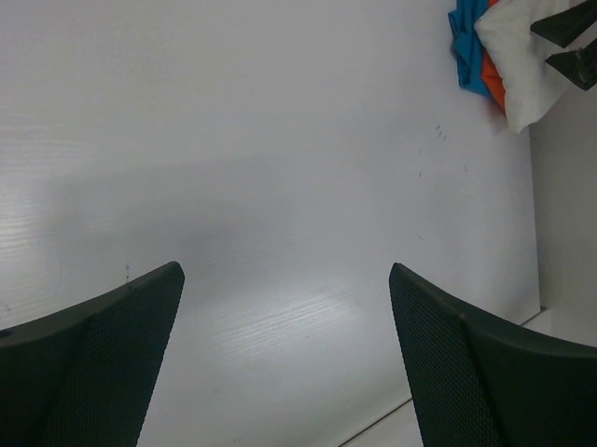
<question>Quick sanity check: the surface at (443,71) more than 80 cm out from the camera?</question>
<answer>Nope.</answer>
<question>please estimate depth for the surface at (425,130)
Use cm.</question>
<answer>56.6</answer>
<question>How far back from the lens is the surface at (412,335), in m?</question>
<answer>0.117</answer>
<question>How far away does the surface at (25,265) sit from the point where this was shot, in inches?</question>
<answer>11.7</answer>
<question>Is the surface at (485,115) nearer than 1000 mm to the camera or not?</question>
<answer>Yep.</answer>
